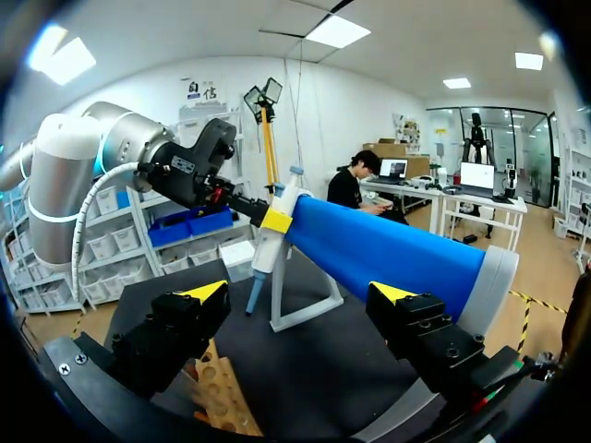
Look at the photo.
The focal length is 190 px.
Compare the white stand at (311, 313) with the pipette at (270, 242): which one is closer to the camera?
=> pipette
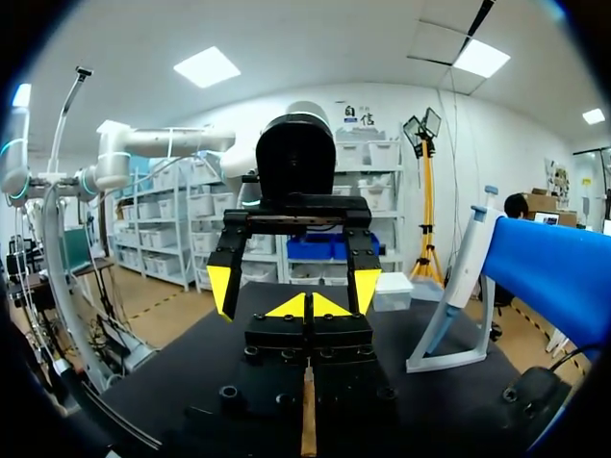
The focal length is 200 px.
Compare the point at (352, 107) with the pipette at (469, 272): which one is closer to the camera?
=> pipette at (469, 272)
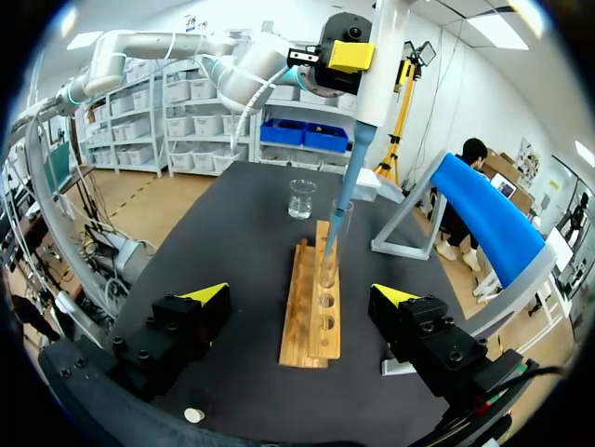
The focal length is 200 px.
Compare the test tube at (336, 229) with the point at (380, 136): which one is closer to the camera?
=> test tube at (336, 229)
